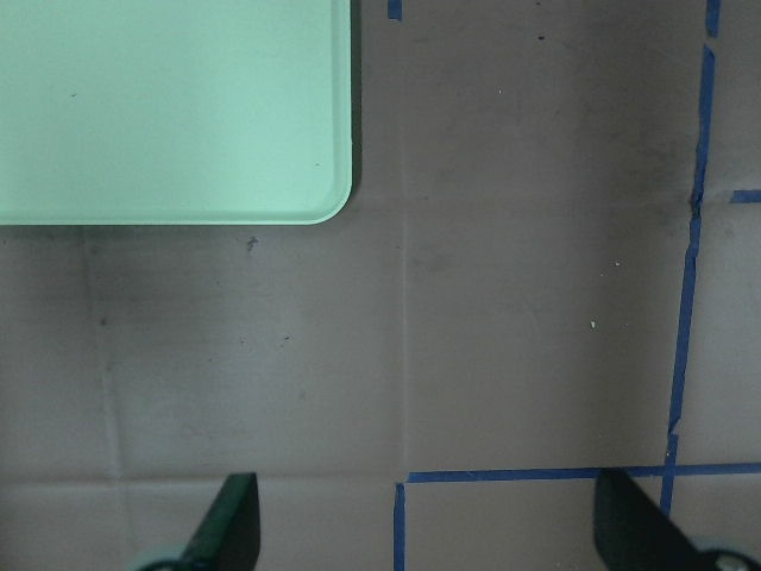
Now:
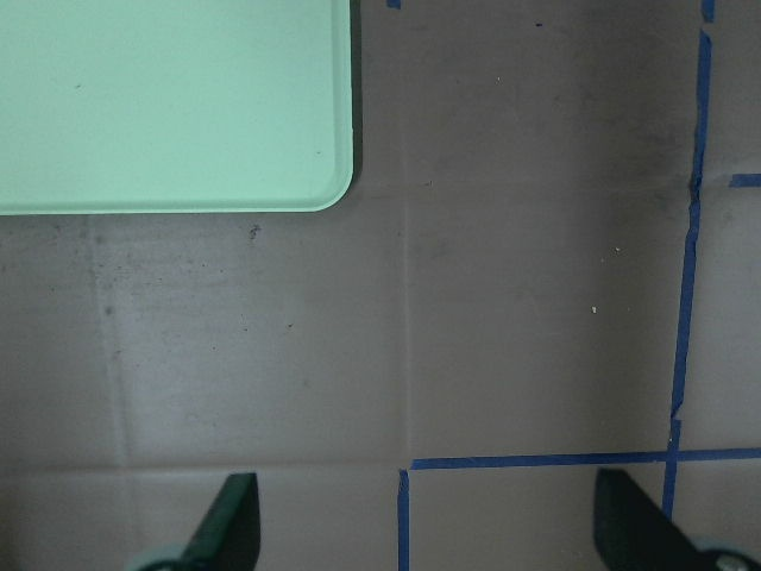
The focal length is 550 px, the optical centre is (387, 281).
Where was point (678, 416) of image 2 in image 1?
[675, 431]
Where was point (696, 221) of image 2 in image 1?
[696, 237]
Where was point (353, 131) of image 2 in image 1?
[352, 143]
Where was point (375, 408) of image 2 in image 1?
[372, 421]
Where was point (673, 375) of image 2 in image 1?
[671, 390]
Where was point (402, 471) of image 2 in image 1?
[398, 484]
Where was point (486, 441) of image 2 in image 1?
[484, 455]
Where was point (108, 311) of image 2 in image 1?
[103, 322]
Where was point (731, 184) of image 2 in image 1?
[732, 200]
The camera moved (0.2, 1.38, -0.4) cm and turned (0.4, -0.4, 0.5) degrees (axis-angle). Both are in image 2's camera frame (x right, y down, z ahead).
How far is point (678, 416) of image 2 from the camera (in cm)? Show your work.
Same point in image 1: (675, 431)
Lens distortion: small
Without the rotation = (675, 431) rotated by (-0.4, 0.4, -0.5) degrees = (682, 433)
Parallax in y = 433 - 416 = 17 px
Pixels from centre = 433 - 281 = 152 px
Depth = (focal length * move down - pixels from centre * move ahead) / parallax = (550 * 1.38 - 152 * (-0.4)) / 17 = (759 - (-60.8)) / 17 = 819.8 / 17 = 48.2 cm
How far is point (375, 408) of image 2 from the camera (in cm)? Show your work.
Same point in image 1: (372, 421)
Lens distortion: small
Without the rotation = (372, 421) rotated by (-0.4, 0.4, -0.5) degrees = (377, 425)
Parallax in y = 425 - 408 = 17 px
Pixels from centre = 425 - 281 = 144 px
Depth = (focal length * move down - pixels from centre * move ahead) / parallax = (550 * 1.38 - 144 * (-0.4)) / 17 = (759 - (-57.6)) / 17 = 816.6 / 17 = 48.0 cm
